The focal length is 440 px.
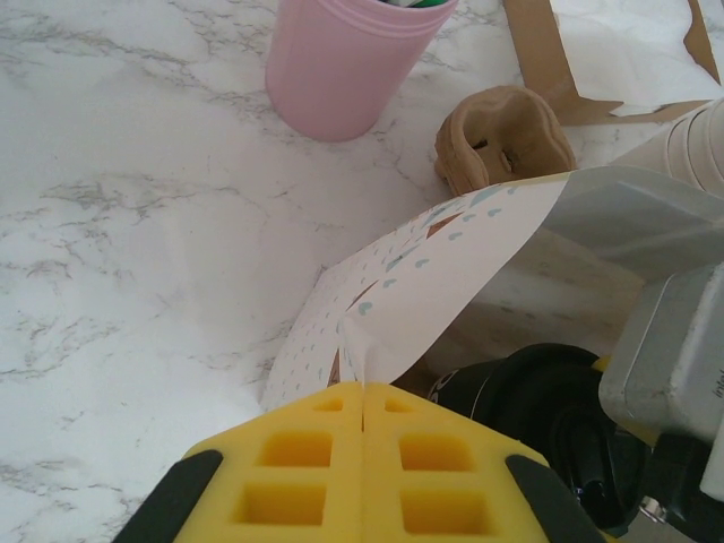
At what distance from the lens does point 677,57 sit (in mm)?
479

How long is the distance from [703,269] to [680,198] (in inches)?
1.58

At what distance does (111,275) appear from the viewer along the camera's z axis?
1.010 ft

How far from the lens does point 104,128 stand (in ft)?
1.059

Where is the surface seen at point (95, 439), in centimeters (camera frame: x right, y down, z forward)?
(-17.5, 11.2, 28.8)

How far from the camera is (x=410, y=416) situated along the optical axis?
0.246 feet

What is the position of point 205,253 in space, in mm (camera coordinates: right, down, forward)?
(-116, -12, 330)

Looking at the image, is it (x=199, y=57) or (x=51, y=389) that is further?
(x=199, y=57)

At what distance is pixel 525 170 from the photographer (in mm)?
388

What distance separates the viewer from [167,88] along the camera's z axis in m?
0.343

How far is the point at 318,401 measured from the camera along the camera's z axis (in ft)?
0.265

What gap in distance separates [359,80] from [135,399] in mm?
265

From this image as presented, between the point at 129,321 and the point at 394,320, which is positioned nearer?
the point at 394,320

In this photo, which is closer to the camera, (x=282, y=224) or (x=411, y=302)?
(x=411, y=302)

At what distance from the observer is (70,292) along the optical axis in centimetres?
29.8

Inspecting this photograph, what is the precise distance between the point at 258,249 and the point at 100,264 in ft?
0.362

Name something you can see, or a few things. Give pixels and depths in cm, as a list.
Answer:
- paper bag [420, 283]: 13.0 cm

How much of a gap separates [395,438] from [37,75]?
0.381m
